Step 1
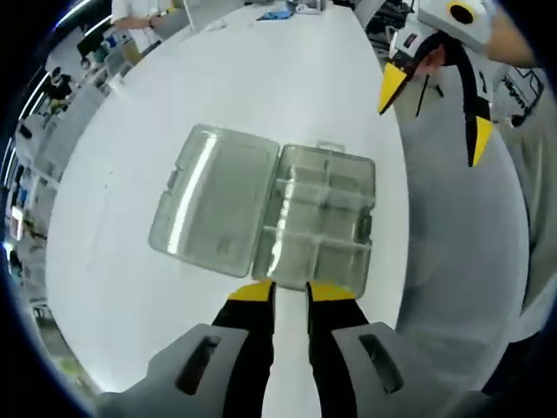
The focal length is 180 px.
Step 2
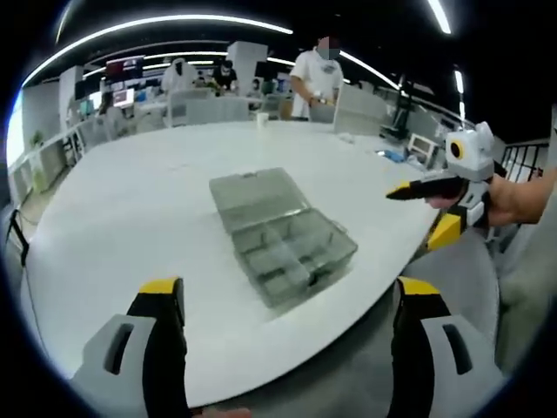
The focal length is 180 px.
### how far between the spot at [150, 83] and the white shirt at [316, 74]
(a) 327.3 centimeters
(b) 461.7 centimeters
b

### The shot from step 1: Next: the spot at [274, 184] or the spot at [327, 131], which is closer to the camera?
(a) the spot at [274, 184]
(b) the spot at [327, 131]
a

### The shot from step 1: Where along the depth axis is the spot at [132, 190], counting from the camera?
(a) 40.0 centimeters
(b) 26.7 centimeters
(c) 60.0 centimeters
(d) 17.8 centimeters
b

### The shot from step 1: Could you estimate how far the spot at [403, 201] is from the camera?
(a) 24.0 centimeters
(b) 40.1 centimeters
a

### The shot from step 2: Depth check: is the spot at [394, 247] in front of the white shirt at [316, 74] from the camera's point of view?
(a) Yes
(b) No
a

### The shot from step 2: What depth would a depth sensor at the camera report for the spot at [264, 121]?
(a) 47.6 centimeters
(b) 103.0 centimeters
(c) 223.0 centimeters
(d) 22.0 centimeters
b

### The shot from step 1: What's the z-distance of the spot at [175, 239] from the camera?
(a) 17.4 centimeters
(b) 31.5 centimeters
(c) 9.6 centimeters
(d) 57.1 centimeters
a

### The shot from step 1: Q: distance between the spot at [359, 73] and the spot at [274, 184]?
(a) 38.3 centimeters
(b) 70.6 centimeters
a

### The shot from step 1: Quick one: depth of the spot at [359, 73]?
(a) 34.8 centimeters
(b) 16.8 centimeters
a

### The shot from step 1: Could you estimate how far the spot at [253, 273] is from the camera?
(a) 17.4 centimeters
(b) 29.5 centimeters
a

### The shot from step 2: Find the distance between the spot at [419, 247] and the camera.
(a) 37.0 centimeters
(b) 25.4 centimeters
a

